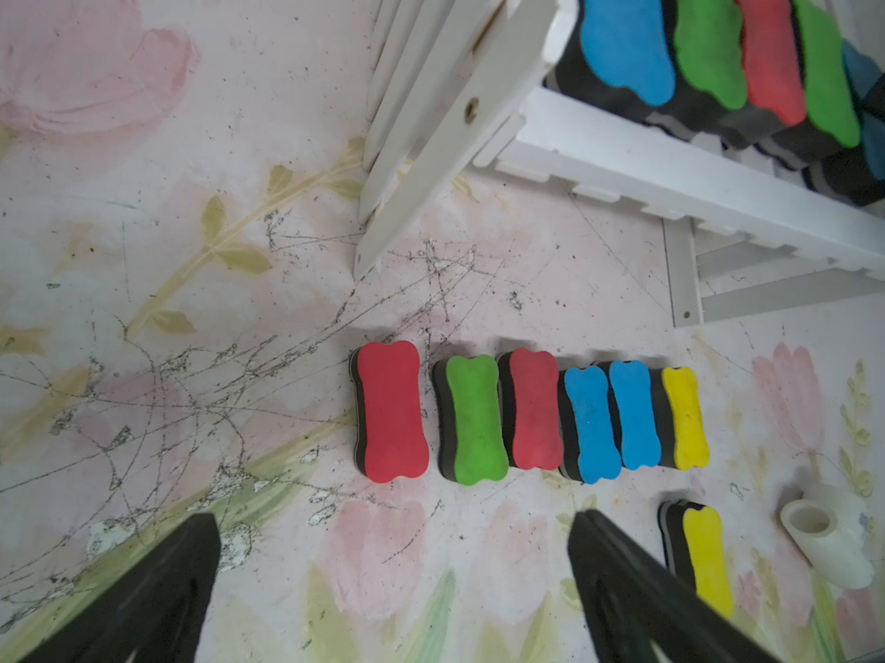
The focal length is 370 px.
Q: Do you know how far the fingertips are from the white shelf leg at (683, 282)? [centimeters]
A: Something like 34.6 cm.
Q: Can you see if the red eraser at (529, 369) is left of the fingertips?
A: no
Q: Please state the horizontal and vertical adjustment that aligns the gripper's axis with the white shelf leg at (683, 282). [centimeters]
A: You'd move 24.9 cm right and 2.7 cm down.
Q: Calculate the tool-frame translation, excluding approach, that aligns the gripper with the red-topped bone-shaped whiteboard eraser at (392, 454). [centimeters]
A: You'd move 0.2 cm left and 6.4 cm down.
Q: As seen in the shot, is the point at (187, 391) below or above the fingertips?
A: The point at (187, 391) appears above the fingertips in the shot.
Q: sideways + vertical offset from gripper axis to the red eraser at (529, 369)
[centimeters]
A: It's 8.8 cm right and 4.8 cm down in the gripper's frame.
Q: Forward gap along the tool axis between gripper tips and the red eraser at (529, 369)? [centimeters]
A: Around 14.4 cm to go.
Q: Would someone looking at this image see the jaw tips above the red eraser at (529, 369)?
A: No.
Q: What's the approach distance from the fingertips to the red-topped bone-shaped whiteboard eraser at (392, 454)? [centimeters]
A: The red-topped bone-shaped whiteboard eraser at (392, 454): 8.9 cm.
